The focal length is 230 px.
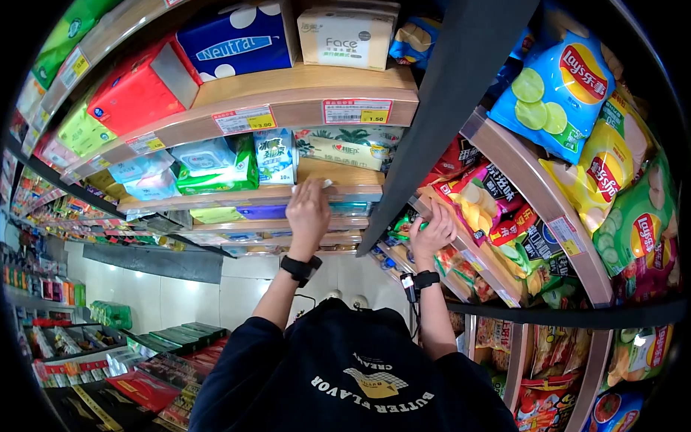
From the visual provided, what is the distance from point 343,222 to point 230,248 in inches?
30.59

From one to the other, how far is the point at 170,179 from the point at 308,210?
328 mm

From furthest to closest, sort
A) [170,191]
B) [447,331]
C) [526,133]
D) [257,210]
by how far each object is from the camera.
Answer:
[257,210] → [170,191] → [447,331] → [526,133]

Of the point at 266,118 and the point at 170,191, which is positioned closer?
the point at 266,118

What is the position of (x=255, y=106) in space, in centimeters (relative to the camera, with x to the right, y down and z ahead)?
(-9.0, -11.1, 20.0)

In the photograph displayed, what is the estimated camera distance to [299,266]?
39.1 centimetres

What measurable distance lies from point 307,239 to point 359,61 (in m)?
0.288

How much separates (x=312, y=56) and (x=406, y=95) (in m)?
0.121

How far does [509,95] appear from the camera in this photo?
6.40 inches

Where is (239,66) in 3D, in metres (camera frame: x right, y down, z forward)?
(-0.132, -0.187, 0.218)

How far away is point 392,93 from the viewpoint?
20.9 cm

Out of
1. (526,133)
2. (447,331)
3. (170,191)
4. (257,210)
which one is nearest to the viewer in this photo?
(526,133)

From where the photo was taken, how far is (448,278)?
61.9 cm

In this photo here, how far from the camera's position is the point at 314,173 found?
473 millimetres

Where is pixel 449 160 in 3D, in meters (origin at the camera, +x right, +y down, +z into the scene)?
(0.180, -0.097, 0.362)

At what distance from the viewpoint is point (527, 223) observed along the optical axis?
31.8 cm

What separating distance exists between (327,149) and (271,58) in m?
0.221

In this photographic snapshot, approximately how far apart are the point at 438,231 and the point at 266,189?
360 millimetres

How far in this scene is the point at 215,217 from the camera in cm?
62.0

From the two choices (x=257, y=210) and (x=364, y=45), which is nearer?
(x=364, y=45)

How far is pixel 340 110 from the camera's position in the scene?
221 millimetres

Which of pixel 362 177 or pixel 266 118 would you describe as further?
pixel 362 177

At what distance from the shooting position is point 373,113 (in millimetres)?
226
